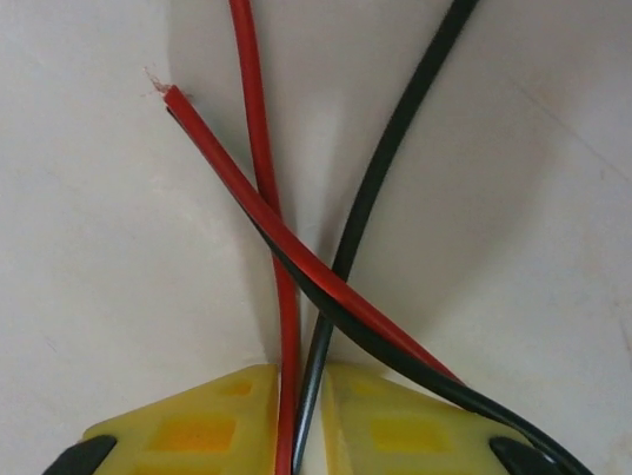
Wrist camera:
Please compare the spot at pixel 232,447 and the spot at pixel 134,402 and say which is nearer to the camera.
The spot at pixel 232,447
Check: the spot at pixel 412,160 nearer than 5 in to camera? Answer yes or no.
Yes
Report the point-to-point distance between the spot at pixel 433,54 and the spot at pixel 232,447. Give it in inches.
Approx. 2.5 in
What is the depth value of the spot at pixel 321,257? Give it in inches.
Approx. 3.3 in
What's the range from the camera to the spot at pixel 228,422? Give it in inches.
Approx. 2.8 in
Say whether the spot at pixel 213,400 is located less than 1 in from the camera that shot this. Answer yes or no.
No
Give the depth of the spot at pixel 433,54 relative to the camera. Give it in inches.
Approx. 2.7 in
